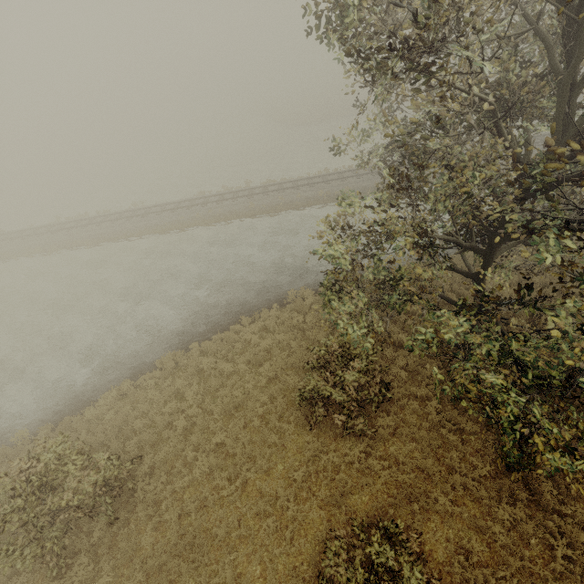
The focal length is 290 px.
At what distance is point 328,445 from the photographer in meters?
9.84

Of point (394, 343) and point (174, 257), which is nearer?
point (394, 343)

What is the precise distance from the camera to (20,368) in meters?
15.3

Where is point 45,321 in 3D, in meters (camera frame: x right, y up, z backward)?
(-15.44, -1.86, -18.27)

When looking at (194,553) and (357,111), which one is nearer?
(194,553)

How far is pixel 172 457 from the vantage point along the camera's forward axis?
1033cm

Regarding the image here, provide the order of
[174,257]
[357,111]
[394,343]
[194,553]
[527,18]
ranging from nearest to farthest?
[527,18], [194,553], [394,343], [174,257], [357,111]

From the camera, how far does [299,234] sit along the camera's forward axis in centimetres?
2159

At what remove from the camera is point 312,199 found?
2498cm

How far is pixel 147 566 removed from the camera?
7680 millimetres

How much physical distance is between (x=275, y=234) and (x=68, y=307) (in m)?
14.6

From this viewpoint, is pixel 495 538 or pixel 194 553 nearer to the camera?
pixel 495 538

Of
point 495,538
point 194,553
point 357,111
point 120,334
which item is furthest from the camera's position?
point 357,111

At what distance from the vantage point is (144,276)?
67.1 ft

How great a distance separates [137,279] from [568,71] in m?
22.1

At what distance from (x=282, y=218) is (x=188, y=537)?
20611 millimetres

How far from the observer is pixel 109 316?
17.6 metres

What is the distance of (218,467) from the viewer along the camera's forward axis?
32.3 ft

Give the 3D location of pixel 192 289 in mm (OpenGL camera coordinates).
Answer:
(-6183, 142, -18234)

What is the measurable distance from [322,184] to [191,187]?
16763mm
